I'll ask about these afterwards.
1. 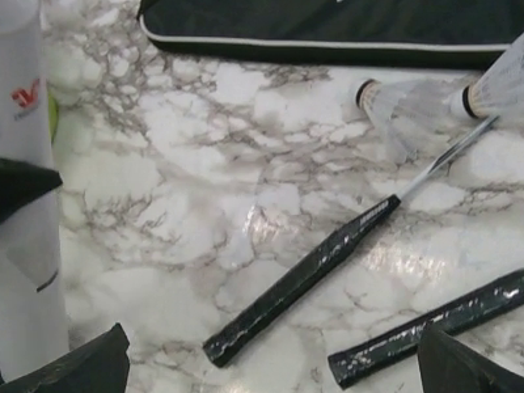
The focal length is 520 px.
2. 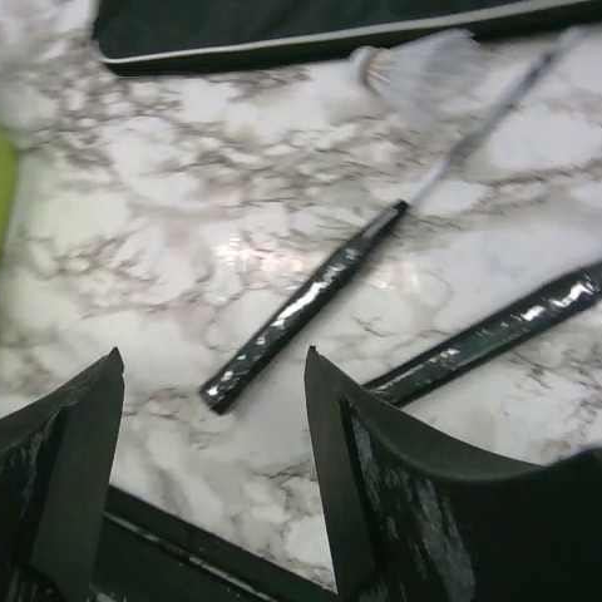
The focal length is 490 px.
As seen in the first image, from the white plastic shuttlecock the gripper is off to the left.
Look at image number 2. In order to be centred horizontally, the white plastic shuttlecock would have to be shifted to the left.
